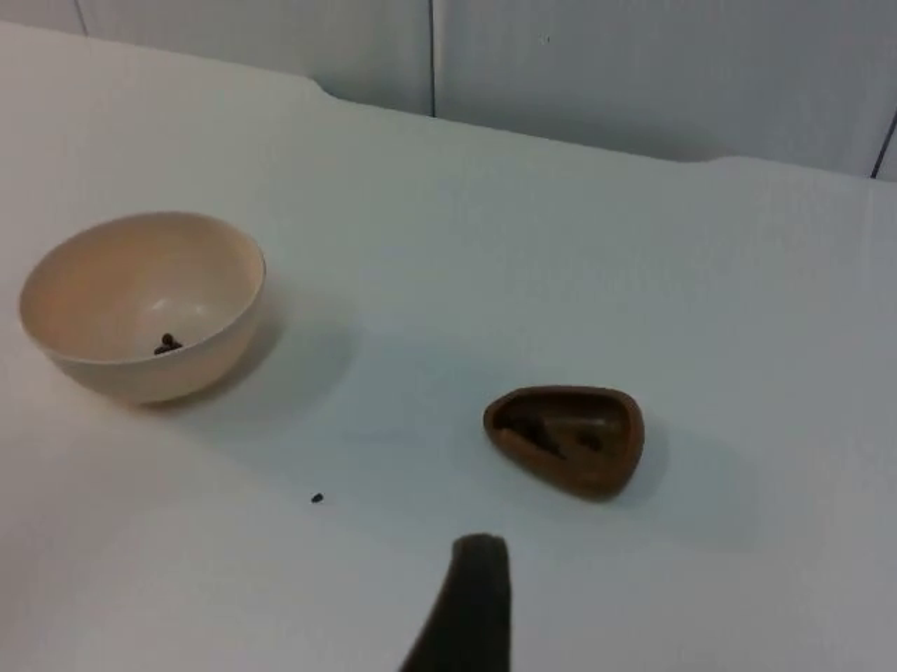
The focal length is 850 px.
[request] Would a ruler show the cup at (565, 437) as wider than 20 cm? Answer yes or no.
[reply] No
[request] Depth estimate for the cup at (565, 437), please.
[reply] The camera is 52.3 cm from the cup at (565, 437).
